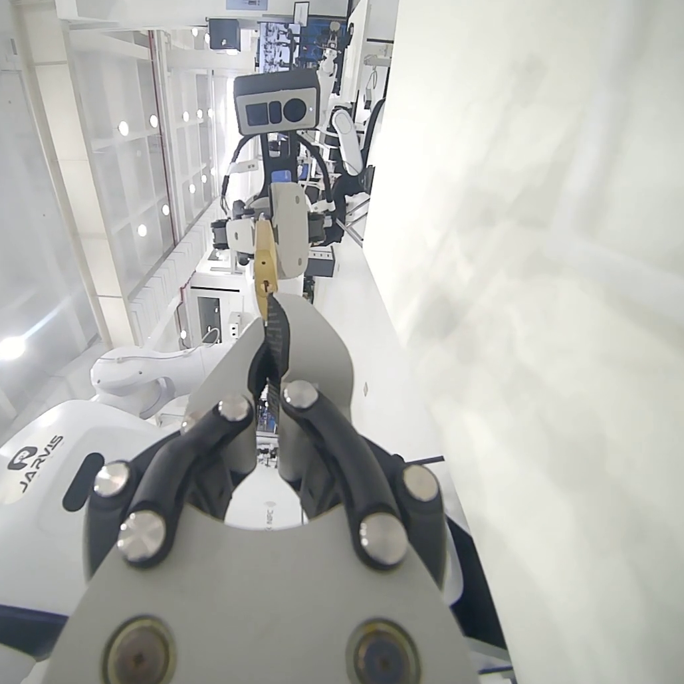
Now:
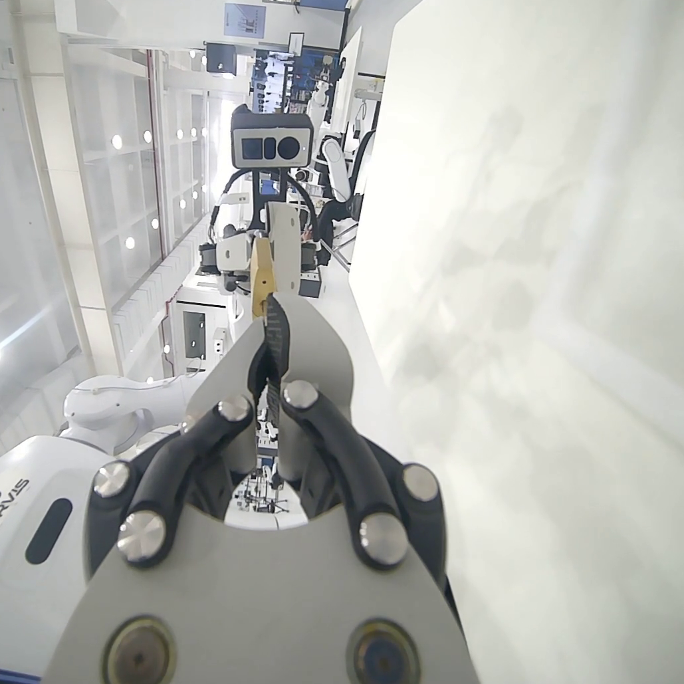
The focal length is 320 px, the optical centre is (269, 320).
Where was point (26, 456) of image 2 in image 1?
[58, 417]
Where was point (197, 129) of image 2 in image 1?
[203, 111]
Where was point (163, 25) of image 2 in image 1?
[164, 4]
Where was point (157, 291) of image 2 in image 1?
[171, 278]
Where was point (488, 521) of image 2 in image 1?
[506, 459]
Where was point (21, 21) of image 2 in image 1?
[22, 10]
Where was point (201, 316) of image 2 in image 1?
[215, 300]
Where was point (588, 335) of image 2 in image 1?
[600, 249]
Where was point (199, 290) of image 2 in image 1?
[212, 275]
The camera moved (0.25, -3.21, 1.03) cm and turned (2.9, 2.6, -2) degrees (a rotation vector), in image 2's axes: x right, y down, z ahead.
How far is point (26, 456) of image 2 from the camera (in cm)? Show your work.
In image 1: (58, 417)
Lens distortion: too large to triangulate
Estimated depth ≈ 38.9 cm
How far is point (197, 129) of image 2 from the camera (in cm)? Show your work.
In image 1: (203, 111)
Lens distortion: small
With the camera's turn undone = (203, 111) rotated by (-2.9, -2.6, 2) degrees = (197, 129)
Disparity in x = 197 − 197 = 0 px, too small to triangulate
Estimated depth ≈ 621.0 cm
